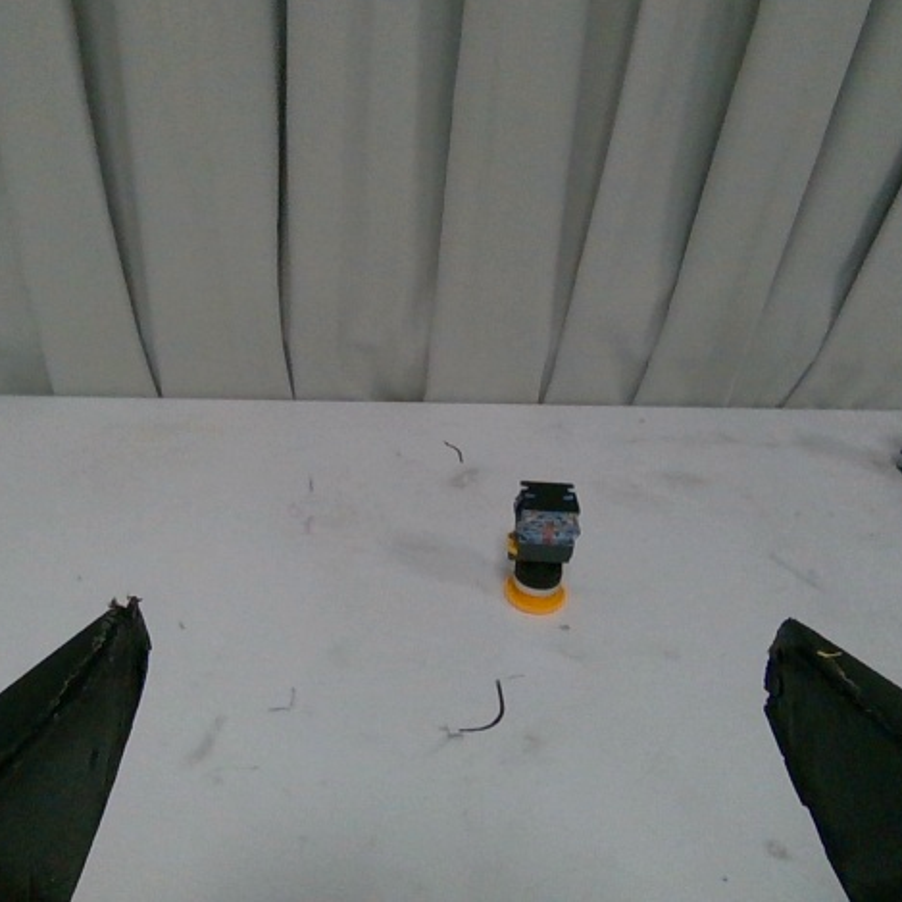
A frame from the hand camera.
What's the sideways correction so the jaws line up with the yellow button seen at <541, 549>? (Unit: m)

right by 0.087 m

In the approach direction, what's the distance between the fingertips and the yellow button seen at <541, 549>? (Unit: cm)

about 28.4 cm

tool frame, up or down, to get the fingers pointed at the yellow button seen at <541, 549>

down

